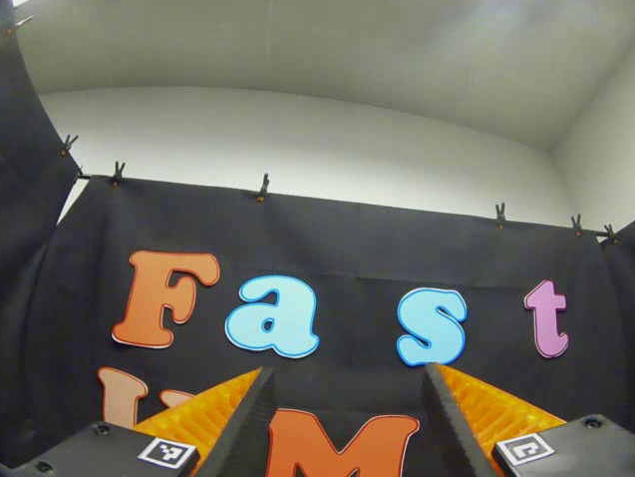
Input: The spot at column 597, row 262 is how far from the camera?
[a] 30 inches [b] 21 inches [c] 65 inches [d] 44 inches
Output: a
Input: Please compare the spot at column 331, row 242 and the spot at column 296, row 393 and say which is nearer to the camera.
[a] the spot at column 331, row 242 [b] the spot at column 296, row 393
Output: b
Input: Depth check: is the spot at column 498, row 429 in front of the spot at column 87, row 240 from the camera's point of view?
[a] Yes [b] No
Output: a
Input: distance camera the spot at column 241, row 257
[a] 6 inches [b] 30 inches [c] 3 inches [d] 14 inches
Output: b
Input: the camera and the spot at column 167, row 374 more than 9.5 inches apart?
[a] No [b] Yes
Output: b
